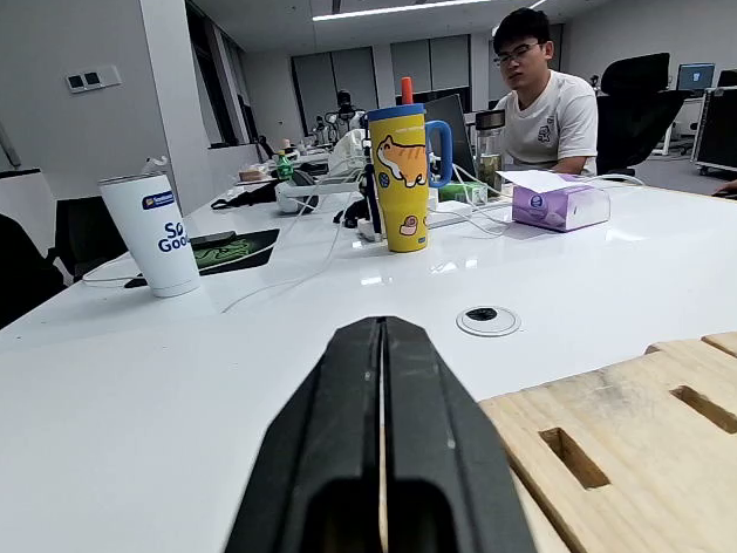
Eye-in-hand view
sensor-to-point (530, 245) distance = 53.1cm
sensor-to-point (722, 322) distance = 28.5cm
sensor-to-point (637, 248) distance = 45.6cm
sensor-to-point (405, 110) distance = 51.2cm
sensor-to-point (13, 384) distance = 35.4cm
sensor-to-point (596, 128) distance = 133.8cm
